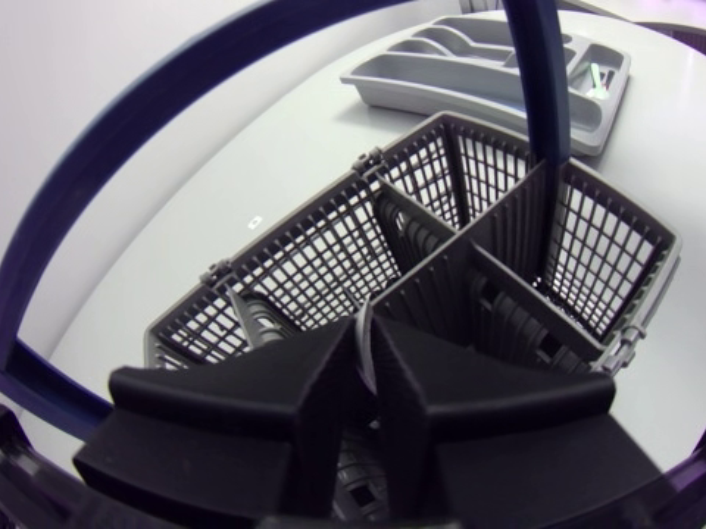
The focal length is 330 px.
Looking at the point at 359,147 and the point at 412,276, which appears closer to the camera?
the point at 412,276

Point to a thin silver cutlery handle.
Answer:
(368, 331)

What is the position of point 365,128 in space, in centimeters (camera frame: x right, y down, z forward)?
(1.6, -18.1, 41.9)

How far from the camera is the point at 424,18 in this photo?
2.755 feet

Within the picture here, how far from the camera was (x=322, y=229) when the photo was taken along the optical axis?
0.593 ft

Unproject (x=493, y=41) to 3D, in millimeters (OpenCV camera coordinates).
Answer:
(246, -387, 450)

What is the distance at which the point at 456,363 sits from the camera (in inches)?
2.41

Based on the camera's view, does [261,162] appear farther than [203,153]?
No

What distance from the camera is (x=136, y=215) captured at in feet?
1.662

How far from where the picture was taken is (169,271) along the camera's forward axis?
39.5 centimetres

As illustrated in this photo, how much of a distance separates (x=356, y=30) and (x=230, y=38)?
2.794 ft

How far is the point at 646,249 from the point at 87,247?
29.49 inches

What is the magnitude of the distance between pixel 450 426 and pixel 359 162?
6.02 inches

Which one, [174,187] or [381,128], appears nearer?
[381,128]

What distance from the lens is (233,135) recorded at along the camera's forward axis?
59.6 centimetres

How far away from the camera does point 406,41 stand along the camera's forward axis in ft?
1.464

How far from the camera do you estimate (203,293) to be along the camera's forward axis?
0.167 metres

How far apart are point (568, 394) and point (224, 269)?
0.537 ft
